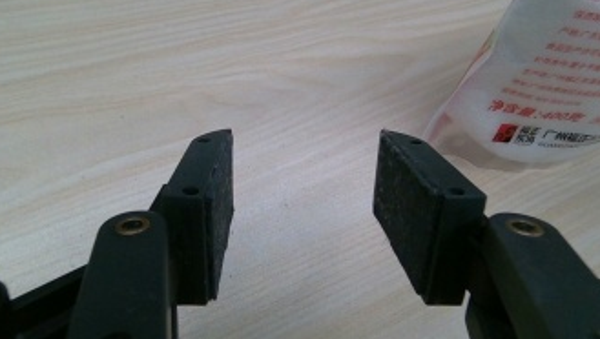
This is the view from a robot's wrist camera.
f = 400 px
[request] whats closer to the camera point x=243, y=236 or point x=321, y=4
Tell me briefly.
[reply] Point x=243, y=236, by the look of it.
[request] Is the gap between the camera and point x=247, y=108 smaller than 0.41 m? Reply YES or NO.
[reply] YES
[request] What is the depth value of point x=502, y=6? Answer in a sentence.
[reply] It's about 0.274 m away.
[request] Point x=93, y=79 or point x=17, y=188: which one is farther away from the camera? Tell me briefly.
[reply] Looks like point x=93, y=79.
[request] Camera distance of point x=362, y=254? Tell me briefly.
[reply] Maybe 0.155 m.
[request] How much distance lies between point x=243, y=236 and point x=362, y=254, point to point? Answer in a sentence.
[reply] That's roughly 0.046 m.
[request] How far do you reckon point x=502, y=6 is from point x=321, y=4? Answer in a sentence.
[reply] I'd say 0.128 m.
